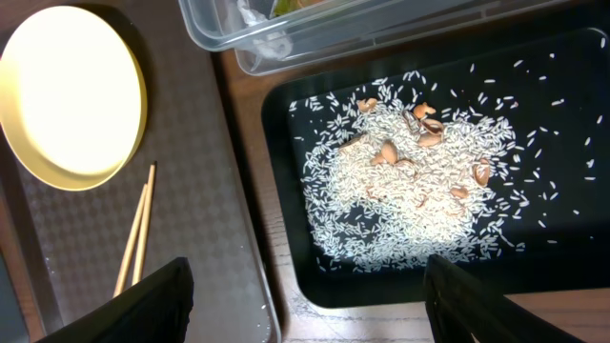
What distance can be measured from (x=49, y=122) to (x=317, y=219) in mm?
321

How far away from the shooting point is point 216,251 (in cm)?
31.6

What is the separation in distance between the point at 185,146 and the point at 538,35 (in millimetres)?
314

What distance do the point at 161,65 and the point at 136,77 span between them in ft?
0.087

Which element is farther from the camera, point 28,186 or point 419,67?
point 28,186

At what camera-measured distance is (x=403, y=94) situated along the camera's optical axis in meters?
0.257

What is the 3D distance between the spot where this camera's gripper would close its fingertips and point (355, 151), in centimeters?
18.9

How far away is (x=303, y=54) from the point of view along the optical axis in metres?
0.270

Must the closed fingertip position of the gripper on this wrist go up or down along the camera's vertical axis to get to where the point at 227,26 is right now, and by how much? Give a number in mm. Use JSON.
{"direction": "up", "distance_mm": 134}

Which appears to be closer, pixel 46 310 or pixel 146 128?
pixel 146 128

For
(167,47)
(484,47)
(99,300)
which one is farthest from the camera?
(99,300)

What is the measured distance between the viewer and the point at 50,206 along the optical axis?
0.361 m

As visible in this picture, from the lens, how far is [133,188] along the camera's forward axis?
33.0 cm

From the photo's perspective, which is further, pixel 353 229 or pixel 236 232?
pixel 236 232

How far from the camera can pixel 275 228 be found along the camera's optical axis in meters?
0.300

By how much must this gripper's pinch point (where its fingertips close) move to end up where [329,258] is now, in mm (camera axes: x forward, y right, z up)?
(194, 26, -48)

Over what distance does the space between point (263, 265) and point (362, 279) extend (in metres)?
0.096

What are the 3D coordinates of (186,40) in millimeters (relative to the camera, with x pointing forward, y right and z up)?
(296, -111, 125)

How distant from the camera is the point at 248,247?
0.306 m

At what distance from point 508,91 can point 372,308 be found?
21.7 cm

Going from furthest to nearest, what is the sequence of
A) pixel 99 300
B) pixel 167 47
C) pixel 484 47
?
pixel 99 300 → pixel 167 47 → pixel 484 47

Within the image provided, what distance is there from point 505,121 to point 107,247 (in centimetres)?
41.5

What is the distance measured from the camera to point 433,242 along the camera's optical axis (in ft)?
0.865

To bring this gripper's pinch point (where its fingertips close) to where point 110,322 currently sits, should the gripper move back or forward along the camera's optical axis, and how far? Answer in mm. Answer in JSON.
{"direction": "back", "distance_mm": 36}

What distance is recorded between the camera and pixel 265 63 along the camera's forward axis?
28.0 centimetres

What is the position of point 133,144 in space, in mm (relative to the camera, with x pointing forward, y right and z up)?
(309, -169, 26)

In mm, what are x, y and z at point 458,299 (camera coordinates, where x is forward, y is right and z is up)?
(75, 38, -32)
